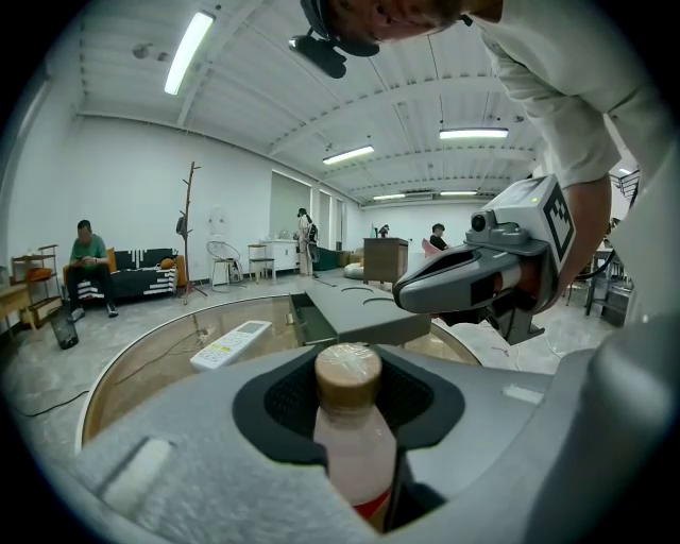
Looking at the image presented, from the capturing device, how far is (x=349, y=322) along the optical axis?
0.237 metres

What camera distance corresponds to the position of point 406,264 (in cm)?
242.5

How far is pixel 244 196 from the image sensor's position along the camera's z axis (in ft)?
9.303

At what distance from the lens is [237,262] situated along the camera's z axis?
2.718 meters

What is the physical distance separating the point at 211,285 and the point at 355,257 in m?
3.963

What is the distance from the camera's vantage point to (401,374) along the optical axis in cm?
7.3

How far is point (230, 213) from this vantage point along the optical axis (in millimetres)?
2630

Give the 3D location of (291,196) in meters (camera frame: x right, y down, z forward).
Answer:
(-1.323, -1.967, 3.925)

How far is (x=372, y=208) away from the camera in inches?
237.32

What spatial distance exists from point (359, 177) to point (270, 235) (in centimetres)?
326.7

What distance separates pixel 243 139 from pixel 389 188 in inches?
177.52

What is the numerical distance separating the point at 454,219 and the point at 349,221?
381.0 cm

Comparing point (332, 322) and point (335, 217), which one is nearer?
point (332, 322)

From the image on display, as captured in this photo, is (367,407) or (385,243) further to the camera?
(385,243)

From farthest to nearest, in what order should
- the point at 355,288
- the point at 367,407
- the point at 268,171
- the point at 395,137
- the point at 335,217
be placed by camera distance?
the point at 335,217
the point at 268,171
the point at 395,137
the point at 355,288
the point at 367,407

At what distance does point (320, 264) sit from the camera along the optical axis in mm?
4348

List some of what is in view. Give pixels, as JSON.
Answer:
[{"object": "container", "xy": [347, 425]}]

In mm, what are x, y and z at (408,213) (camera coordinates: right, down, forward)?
(2479, -2122, 5511)
